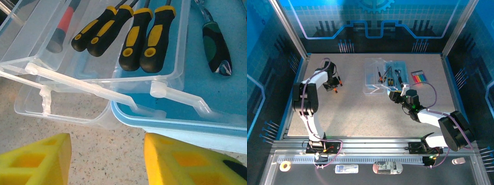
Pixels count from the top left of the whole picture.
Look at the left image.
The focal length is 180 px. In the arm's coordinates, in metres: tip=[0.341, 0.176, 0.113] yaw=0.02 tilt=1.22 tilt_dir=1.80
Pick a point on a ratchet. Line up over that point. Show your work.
Ratchet: at (215, 46)
Spot straight below the gripper: (164, 178)
Gap right in the image ~ 0.082 m
Gap up in the image ~ 0.104 m
Image right, in the arm's axes = (cos(yaw), sin(yaw)) = (cos(0.02), sin(0.02)) = (1.000, 0.020)
Image up, in the arm's axes = (-sin(yaw), cos(yaw)) = (-0.020, 1.000)
Move = gap right * image right + gap up * image up = 0.082 * (1.000, 0.020) + 0.104 * (-0.020, 1.000) = (0.080, 0.106) m
Target = tip + move = (0.341, 0.176) + (0.080, 0.106) = (0.421, 0.282) m
Distance to move = sqrt(0.080**2 + 0.106**2) = 0.133 m
Lined up to begin with (within 0.02 m)? 0.133 >= 0.02, so no
